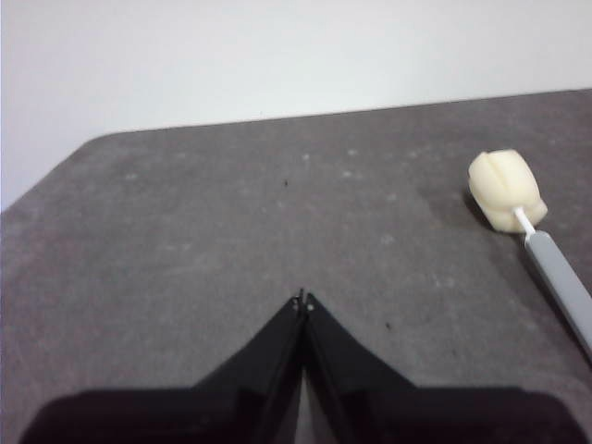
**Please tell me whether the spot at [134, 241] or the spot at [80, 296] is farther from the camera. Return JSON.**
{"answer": "spot at [134, 241]"}

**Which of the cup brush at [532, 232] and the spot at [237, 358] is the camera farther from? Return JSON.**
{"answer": "cup brush at [532, 232]"}

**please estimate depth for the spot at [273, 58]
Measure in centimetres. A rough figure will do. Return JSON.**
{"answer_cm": 68}

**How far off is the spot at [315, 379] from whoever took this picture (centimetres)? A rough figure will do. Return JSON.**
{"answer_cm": 10}

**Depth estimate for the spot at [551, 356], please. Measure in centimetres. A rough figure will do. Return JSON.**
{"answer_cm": 26}

